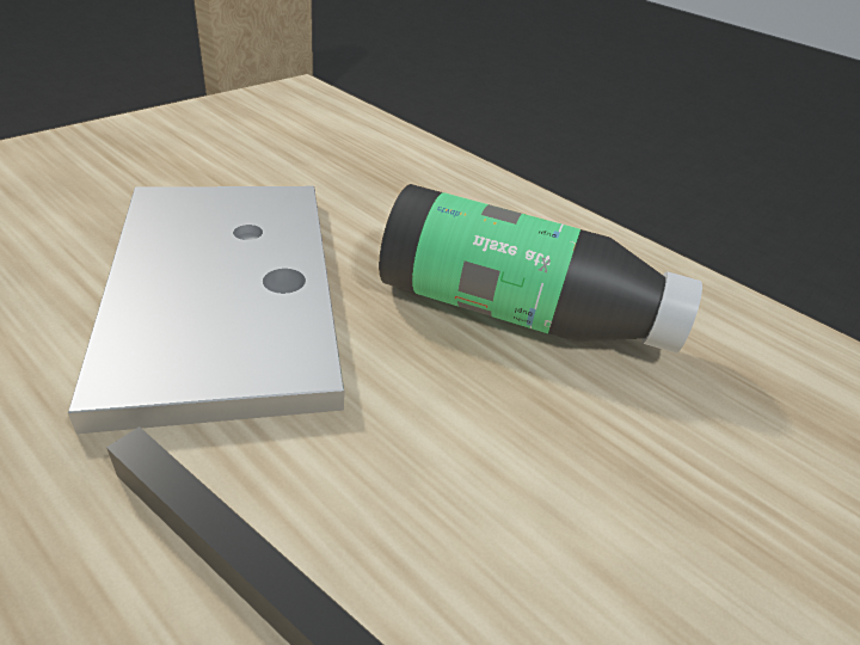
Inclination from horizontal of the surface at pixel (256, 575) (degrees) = 0
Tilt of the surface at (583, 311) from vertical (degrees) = 10
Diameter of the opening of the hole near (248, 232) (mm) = 13
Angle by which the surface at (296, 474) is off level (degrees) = 0
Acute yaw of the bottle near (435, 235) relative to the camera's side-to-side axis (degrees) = 20
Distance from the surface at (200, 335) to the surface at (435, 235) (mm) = 96
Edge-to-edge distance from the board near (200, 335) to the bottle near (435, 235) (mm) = 21
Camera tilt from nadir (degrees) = 50
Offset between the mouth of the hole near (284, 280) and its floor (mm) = 9
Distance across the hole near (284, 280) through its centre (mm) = 17
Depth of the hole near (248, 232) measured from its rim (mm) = 4
